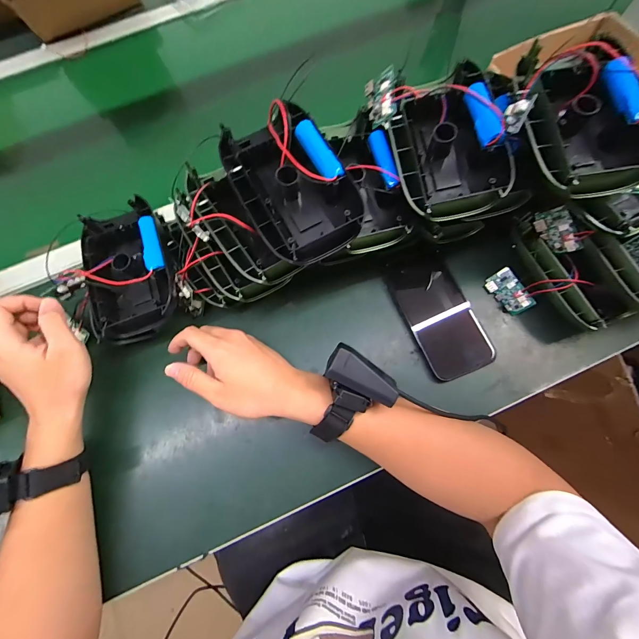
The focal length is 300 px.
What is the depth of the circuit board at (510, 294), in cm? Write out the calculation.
Opposite edges: (494, 273), (524, 311)
Actual size ≈ 6.0 cm
Apparent size = √((524 − 494)² + (311 − 273)²) = 48 px
Distance = focal length × actual size / apparent size = 300 × 6.0 / 48 = 37.5 cm
